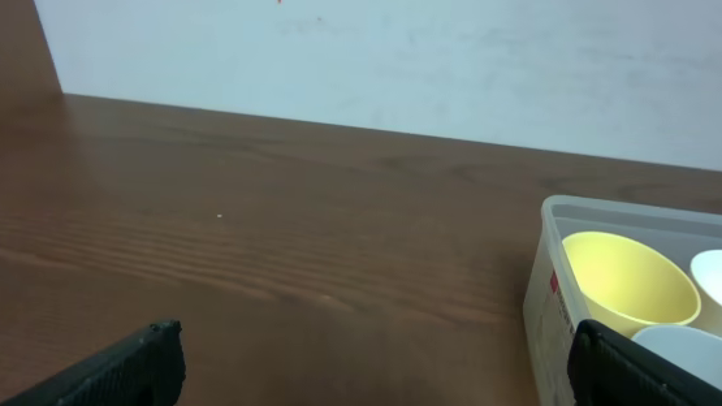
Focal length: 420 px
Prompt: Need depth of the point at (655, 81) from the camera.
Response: 51.4 cm

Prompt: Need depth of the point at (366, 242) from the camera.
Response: 39.2 cm

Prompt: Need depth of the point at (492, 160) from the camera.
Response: 55.5 cm

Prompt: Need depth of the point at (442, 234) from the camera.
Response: 40.9 cm

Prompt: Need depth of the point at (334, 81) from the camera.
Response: 58.2 cm

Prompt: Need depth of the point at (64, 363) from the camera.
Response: 26.9 cm

